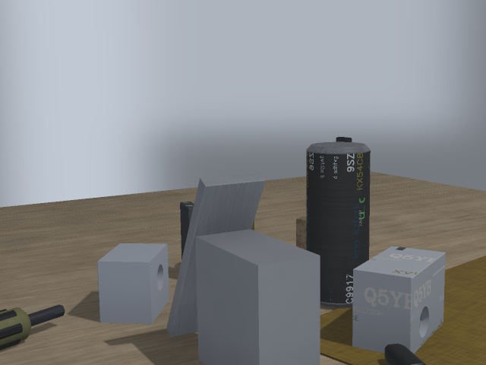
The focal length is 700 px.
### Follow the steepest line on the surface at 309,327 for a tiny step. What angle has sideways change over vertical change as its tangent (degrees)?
0 deg

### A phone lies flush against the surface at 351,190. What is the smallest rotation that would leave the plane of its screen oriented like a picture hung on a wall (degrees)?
0 deg

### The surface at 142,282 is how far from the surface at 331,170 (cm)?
17.5 cm

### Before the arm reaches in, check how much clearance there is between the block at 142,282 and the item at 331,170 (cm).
12.0 cm

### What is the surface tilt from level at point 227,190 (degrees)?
61 deg

